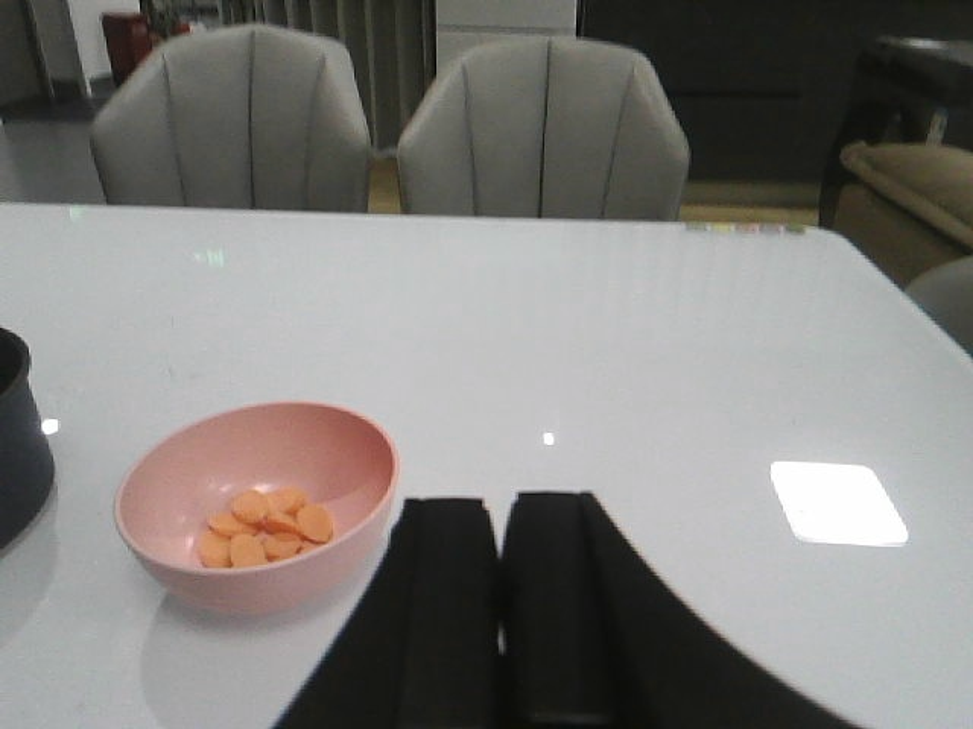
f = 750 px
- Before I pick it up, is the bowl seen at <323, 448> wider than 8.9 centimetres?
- Yes
